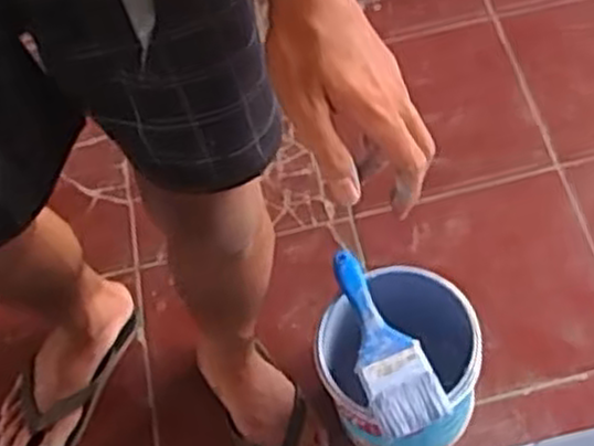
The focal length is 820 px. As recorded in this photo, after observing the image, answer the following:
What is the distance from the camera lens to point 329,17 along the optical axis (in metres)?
0.485

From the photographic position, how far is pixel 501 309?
1.127 m

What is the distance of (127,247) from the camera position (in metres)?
1.310

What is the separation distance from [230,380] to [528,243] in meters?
0.479

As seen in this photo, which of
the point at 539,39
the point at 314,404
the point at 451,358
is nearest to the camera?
the point at 451,358

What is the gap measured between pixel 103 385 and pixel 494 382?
0.532 metres

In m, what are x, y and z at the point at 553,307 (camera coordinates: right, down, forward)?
(0.361, 0.119, 1.119)

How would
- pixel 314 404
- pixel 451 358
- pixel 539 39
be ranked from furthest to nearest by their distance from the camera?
pixel 539 39 > pixel 314 404 > pixel 451 358

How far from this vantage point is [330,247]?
4.006 ft

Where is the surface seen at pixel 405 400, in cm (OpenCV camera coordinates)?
(11.6, 18.8, 85.9)

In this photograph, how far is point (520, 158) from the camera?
4.135ft

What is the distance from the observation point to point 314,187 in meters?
1.273

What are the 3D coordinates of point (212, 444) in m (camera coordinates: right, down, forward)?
(-0.109, 0.295, 1.112)

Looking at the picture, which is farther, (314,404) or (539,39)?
(539,39)

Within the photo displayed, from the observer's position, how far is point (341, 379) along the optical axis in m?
0.915

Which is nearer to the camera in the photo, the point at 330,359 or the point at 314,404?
the point at 330,359

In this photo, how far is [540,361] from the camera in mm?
1080

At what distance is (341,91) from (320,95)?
0.042ft

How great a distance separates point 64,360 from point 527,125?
30.31 inches

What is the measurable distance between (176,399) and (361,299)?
35.7 cm

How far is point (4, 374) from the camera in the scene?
1148 millimetres

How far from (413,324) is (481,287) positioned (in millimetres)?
272
